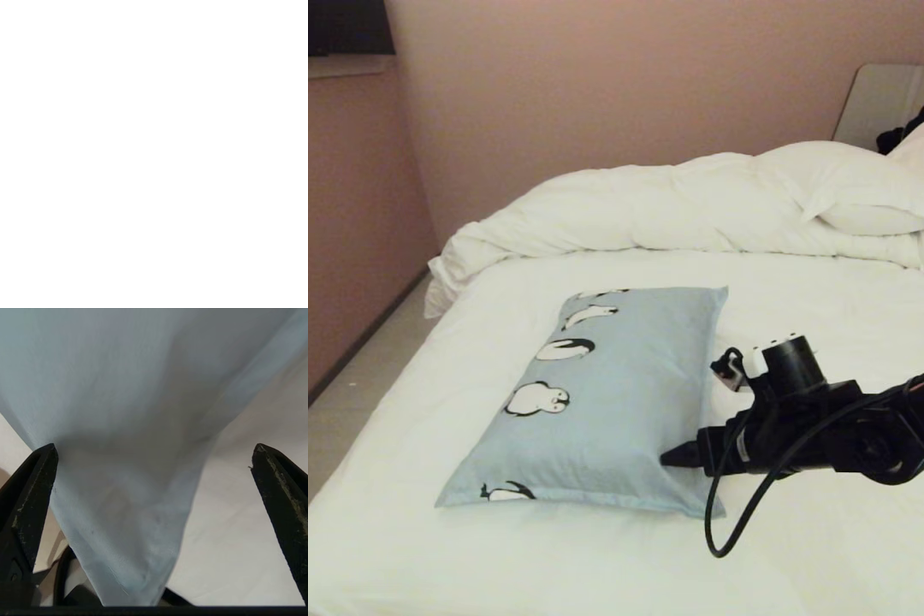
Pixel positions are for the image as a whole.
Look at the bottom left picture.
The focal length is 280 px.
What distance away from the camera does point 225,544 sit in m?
0.225

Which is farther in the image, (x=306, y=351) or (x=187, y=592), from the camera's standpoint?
(x=187, y=592)

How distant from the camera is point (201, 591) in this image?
9.46 inches

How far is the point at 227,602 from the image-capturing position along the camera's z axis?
23.2 cm

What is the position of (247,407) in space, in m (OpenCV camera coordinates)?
(0.071, -0.041, 0.215)

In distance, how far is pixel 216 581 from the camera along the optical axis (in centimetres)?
23.3

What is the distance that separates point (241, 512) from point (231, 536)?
2.2cm

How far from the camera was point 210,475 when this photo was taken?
0.225 meters

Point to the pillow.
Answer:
(124,393)

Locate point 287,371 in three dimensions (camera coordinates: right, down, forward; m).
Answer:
(0.096, -0.065, 0.205)

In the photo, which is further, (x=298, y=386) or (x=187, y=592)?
(x=187, y=592)

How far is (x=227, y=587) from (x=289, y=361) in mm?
182

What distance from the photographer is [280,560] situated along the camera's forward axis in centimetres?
21.2

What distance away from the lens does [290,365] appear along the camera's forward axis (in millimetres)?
205

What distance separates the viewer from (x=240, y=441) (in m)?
0.217
